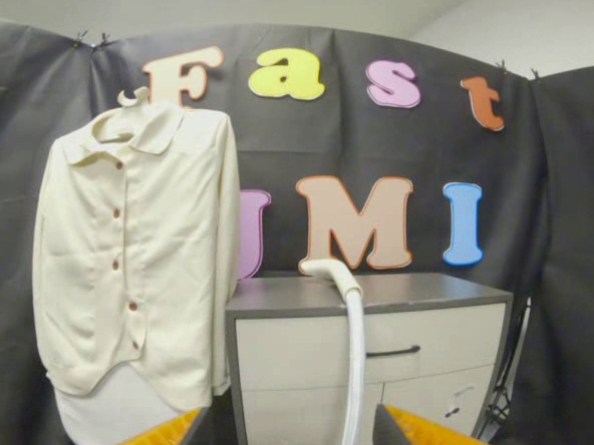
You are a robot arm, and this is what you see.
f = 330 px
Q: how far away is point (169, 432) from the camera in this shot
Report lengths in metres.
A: The depth is 0.102 metres.
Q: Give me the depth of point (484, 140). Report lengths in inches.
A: Around 40.2 inches.
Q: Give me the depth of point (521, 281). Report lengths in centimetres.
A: 102.2 centimetres.
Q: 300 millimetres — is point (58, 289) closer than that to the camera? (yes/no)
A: No.
